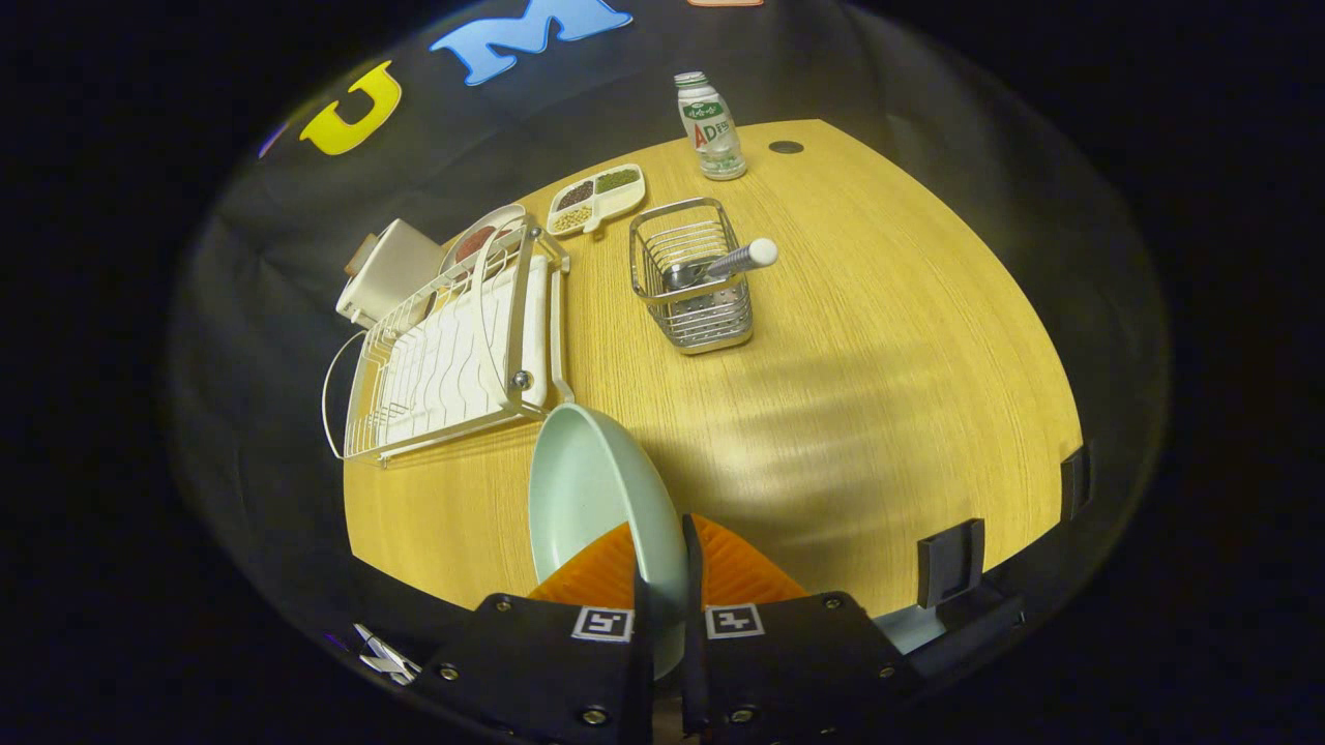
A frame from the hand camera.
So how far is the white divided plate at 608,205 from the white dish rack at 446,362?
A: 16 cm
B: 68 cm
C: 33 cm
C
